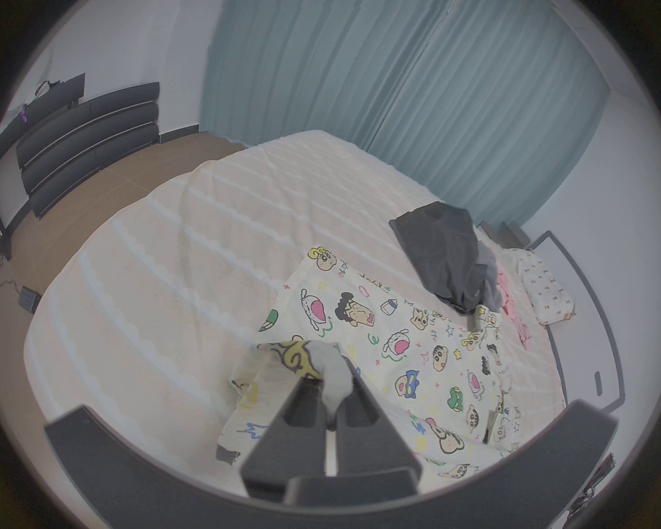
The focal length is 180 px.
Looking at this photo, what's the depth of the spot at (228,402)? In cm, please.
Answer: Around 13.1 centimeters.
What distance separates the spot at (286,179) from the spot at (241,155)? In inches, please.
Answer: Around 6.7 inches.
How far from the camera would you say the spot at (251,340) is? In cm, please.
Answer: Around 17.9 centimeters.
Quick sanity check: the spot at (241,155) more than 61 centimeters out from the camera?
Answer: No.
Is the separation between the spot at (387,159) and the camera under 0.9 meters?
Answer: No.
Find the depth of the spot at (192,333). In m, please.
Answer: Around 0.155 meters.
